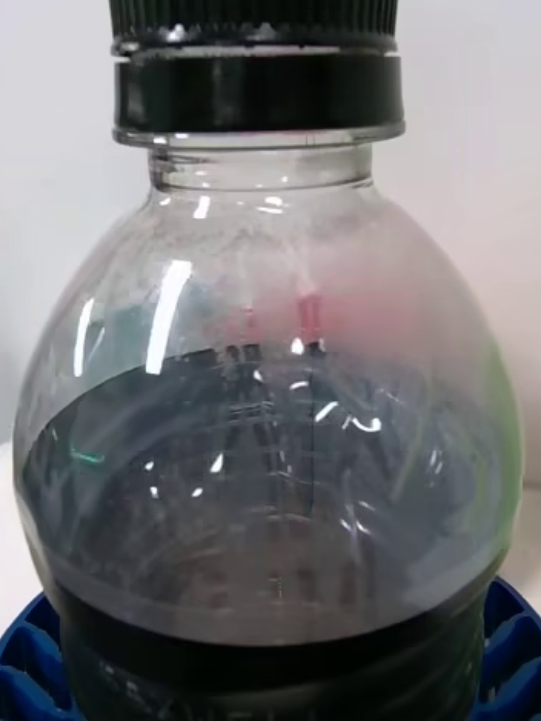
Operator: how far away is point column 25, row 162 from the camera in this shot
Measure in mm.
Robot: 803 mm.
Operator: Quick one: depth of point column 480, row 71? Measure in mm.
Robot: 415 mm.
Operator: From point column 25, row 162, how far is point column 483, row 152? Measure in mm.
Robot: 617 mm.
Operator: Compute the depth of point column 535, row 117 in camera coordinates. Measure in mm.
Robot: 406 mm.
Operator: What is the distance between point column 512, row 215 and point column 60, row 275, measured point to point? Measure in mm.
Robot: 639 mm.
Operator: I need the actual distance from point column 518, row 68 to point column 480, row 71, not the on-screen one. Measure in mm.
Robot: 26 mm.
